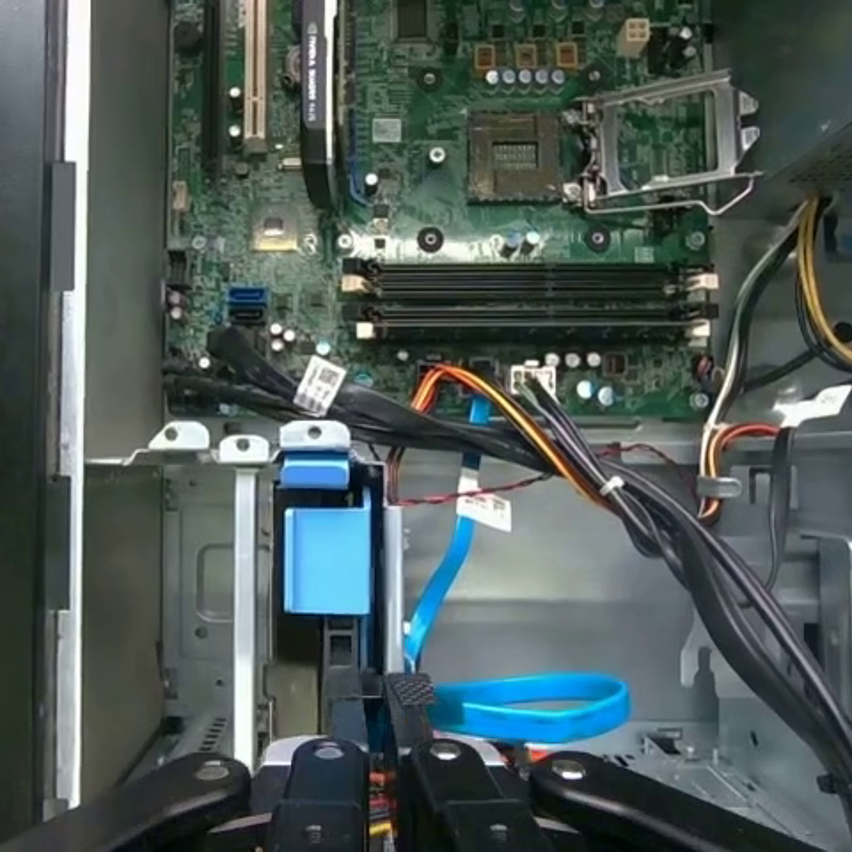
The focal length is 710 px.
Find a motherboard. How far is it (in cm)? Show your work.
Pixel: (382, 208)
Edges: (169, 209), (705, 209)
Apparent span = 705 - 169 = 536 px
Actual span ~ 24.0 cm
Depth = focal length * actual span / apparent span = 710 * 24.0 / 536 = 31.8 cm
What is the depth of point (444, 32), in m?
0.319
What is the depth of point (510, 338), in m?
0.300
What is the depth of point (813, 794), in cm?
24.6
